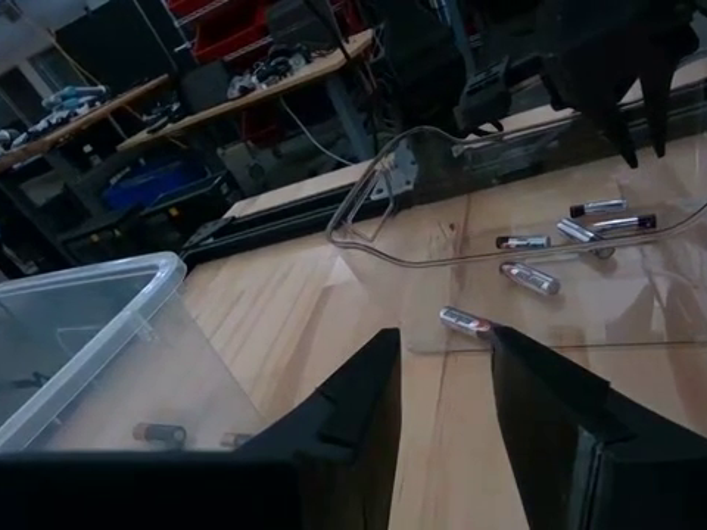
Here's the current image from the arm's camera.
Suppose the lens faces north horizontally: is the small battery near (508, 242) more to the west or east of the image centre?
east
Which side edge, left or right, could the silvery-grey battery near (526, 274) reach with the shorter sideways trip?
right
